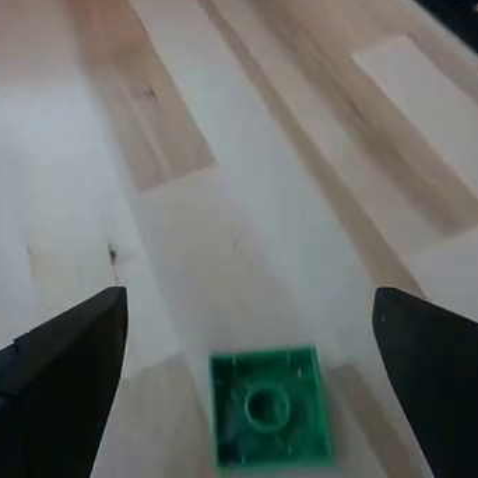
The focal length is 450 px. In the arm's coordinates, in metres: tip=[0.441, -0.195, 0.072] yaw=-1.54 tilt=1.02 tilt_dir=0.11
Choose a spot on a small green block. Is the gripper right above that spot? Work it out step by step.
Small green block: at (271, 407)
Where the gripper would land: (260, 365)
Error right in the picture ~ 0.003 m
Error up in the picture ~ -0.012 m
Picture right, in the arm's axes = (cos(yaw), sin(yaw)) = (cos(-1.54), sin(-1.54)) = (0.031, -1.000)
Picture up, in the arm's axes = (-sin(yaw), cos(yaw)) = (1.000, 0.031)
Move = error right * picture right + error up * picture up = 0.003 * (0.031, -1.000) + (-0.012) * (1.000, 0.031) = (-0.012, -0.003) m
Target = tip + move = (0.441, -0.195) + (-0.012, -0.003) = (0.429, -0.198) m
Distance to move = sqrt((-0.012)**2 + (-0.003)**2) = 0.012 m
Lined up (within 0.02 m)? 0.012 < 0.02, so yes
